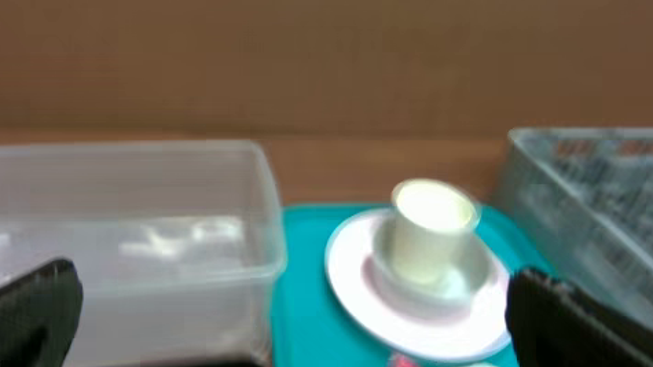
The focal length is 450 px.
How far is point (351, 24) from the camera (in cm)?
63.7
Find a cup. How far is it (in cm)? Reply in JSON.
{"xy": [436, 220], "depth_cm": 40.5}
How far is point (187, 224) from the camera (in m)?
0.499
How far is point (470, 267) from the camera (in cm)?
44.8
